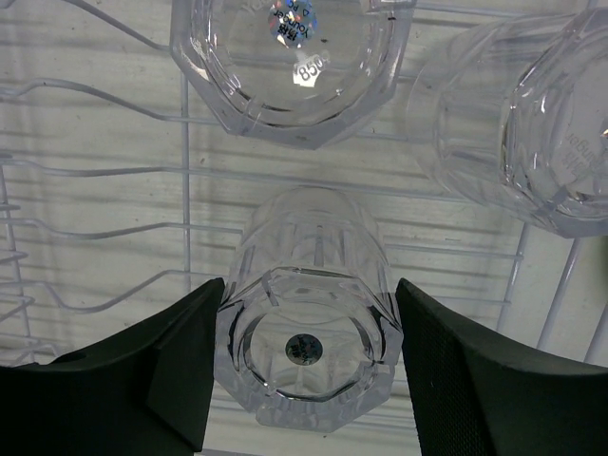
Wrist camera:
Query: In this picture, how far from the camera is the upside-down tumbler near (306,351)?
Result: Its depth is about 12.6 centimetres.
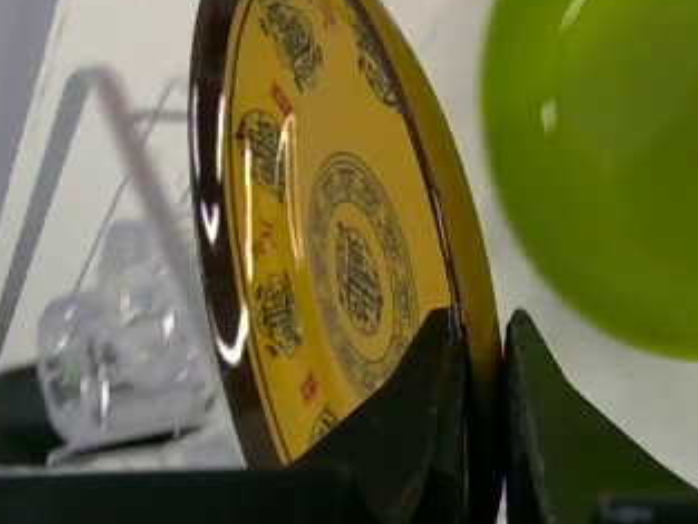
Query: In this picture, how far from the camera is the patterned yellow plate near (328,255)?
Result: Its depth is about 20.3 centimetres.
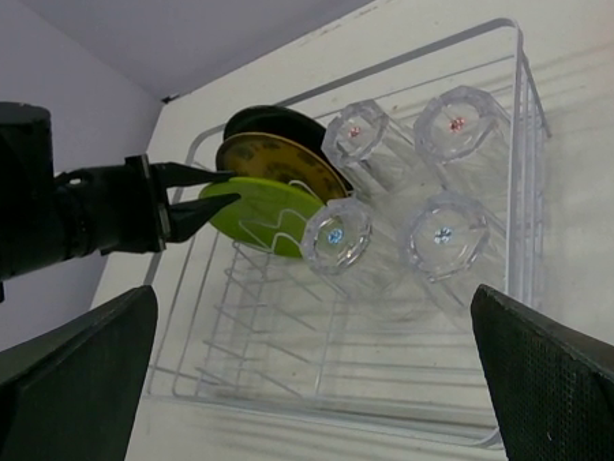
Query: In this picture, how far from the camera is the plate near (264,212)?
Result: Its depth is about 53.1 centimetres.
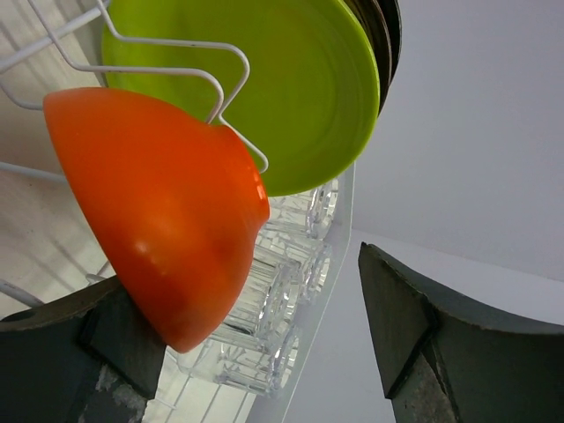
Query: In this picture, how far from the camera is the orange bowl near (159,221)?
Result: Its depth is about 9.1 centimetres.
